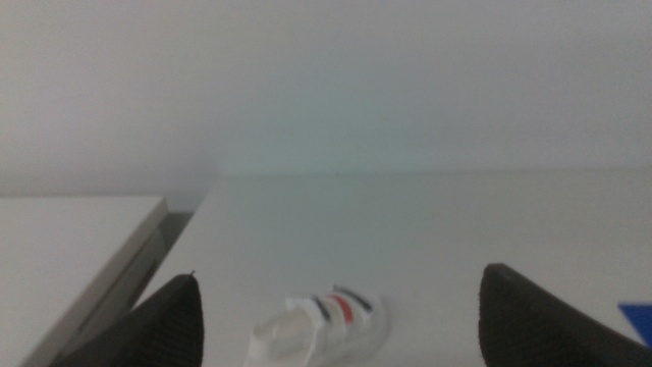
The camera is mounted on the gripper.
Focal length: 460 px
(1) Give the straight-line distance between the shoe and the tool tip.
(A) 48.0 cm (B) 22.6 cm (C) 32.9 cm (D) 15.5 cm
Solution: B
